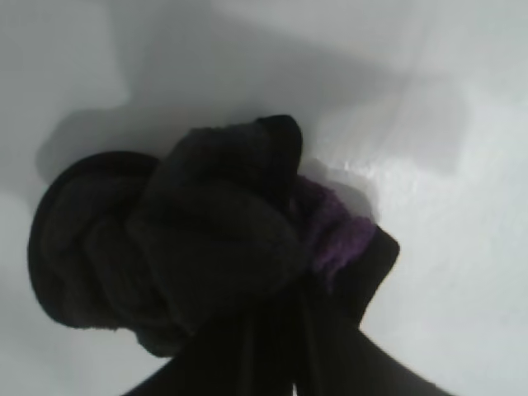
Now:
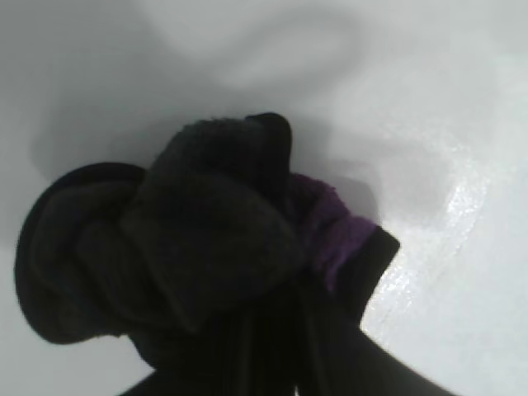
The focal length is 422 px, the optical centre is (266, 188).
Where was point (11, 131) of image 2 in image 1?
out of view
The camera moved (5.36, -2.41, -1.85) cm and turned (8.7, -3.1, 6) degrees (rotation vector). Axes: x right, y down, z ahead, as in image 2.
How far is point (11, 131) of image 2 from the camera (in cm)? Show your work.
Match in image 1: out of view, so can't triangulate
Estimated depth ≈ 12.9 cm
